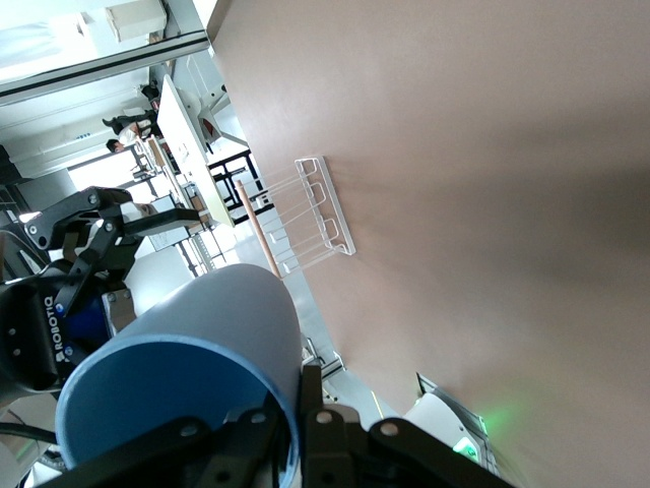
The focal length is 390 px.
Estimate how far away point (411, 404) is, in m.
1.028
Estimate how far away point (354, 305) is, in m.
1.071
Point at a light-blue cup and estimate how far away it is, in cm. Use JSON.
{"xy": [168, 353], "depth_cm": 18.7}
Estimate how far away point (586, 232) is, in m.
0.379
